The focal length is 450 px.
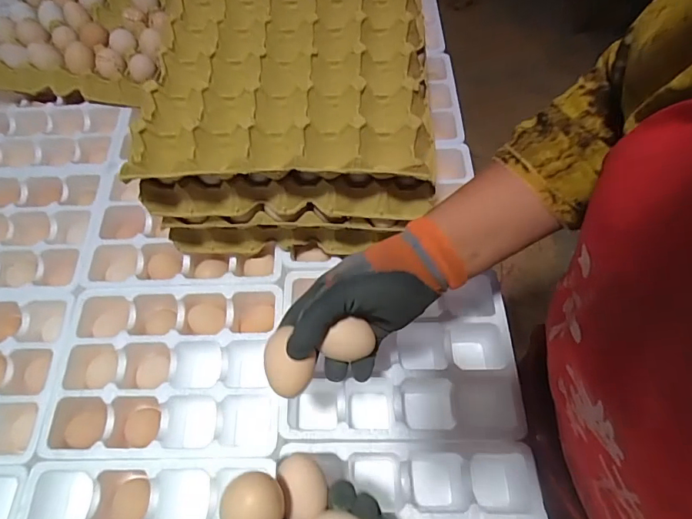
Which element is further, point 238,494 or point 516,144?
point 516,144

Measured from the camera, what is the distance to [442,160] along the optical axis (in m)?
0.618

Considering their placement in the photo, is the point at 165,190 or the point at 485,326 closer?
the point at 165,190

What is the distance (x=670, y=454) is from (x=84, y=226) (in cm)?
62.5

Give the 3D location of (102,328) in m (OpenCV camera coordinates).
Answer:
(-0.292, 0.083, 0.522)

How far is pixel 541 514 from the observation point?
0.412 m

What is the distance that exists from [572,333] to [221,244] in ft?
1.272

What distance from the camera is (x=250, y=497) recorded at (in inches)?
10.75

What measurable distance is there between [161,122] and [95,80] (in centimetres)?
32.0

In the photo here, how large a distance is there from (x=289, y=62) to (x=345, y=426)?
377mm

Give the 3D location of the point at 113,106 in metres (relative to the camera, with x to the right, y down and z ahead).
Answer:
(-0.353, -0.232, 0.661)

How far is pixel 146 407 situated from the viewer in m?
0.485

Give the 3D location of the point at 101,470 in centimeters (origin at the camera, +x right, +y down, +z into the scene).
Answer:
(-23.8, 20.5, 42.4)

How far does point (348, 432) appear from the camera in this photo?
1.450 ft

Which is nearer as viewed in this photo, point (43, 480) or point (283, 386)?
point (283, 386)

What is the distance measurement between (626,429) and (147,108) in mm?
452

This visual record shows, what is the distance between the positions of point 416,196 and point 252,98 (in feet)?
0.605

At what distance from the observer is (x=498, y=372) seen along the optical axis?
467 millimetres

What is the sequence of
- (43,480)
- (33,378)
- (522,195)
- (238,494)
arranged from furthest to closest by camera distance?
(33,378) → (43,480) → (522,195) → (238,494)

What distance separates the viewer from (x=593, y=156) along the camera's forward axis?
332 mm

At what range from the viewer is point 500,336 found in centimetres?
49.0

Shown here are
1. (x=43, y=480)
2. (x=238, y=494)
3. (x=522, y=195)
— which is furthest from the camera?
(x=43, y=480)

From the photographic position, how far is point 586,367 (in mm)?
262
